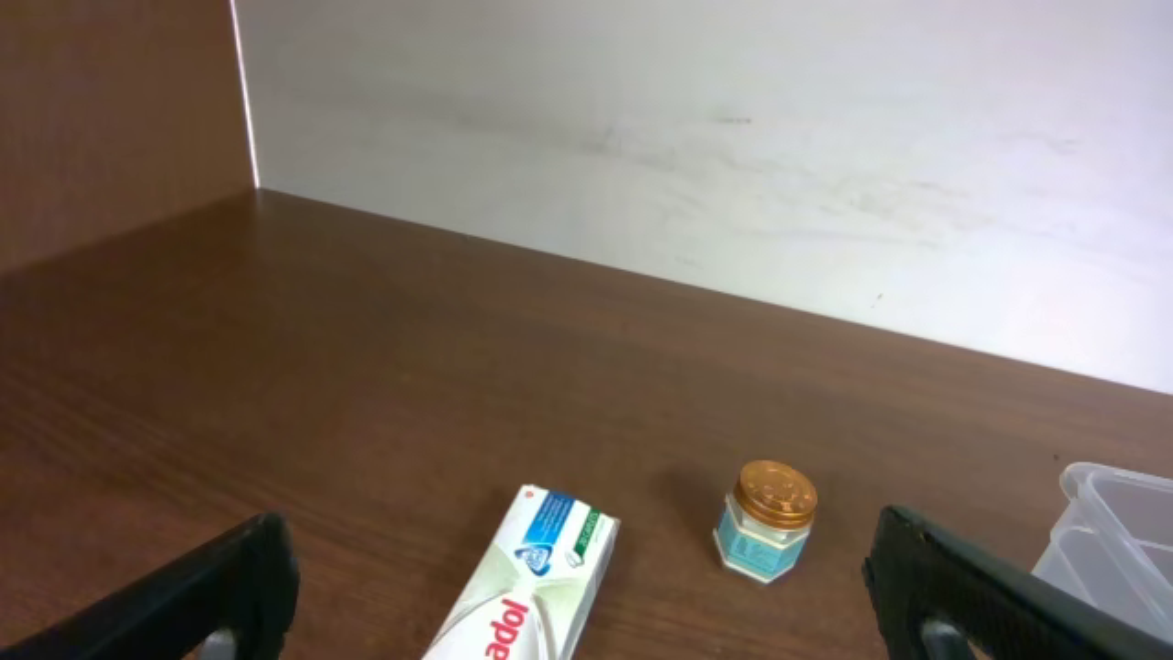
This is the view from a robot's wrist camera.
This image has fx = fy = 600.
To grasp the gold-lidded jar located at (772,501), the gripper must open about 1.6 inches.
